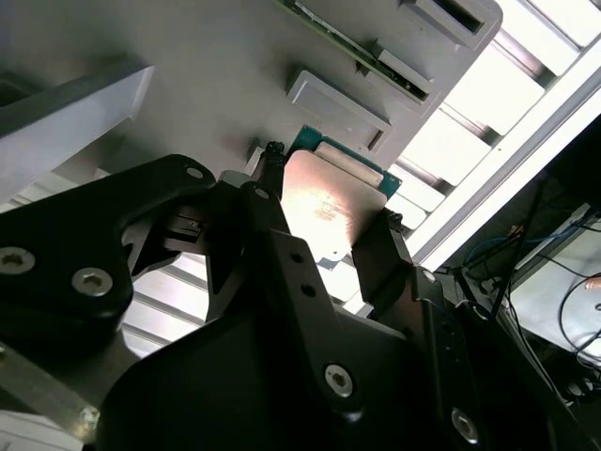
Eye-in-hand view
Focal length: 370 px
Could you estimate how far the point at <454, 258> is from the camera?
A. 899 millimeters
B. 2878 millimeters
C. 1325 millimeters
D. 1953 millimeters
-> C
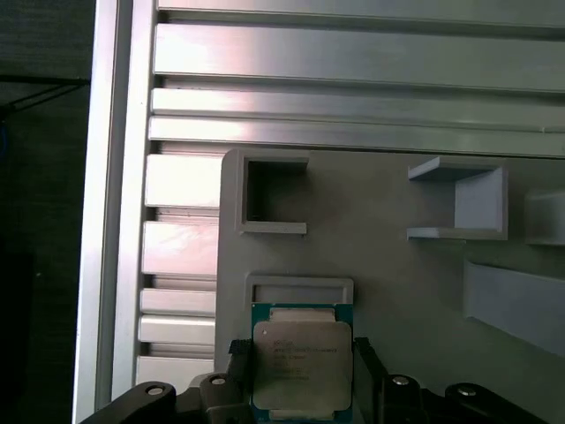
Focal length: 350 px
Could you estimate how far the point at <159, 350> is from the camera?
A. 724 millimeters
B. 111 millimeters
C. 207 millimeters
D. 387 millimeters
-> C
